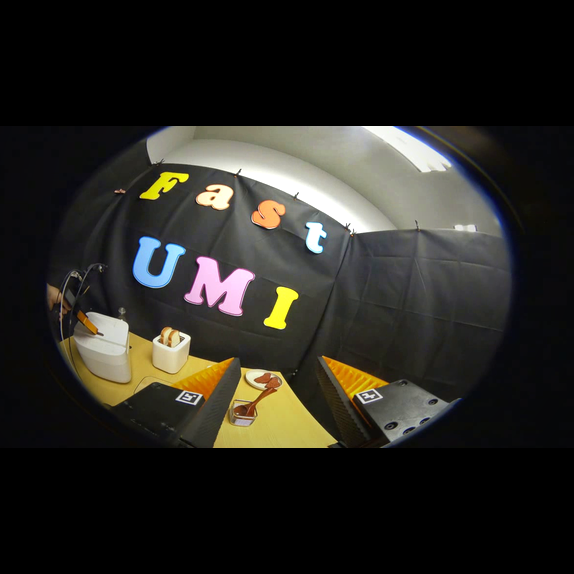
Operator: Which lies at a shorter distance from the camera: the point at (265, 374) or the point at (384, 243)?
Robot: the point at (265, 374)
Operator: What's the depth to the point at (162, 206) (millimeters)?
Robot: 624 mm
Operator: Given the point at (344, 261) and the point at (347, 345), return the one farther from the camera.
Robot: the point at (344, 261)
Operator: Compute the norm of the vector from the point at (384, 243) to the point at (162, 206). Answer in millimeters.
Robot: 1597 mm
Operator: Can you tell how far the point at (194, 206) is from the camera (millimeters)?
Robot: 745 mm
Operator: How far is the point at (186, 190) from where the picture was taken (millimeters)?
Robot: 689 mm
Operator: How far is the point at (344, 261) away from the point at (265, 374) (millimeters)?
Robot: 1131 mm
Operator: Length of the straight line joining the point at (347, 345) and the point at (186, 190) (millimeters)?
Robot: 1582 mm
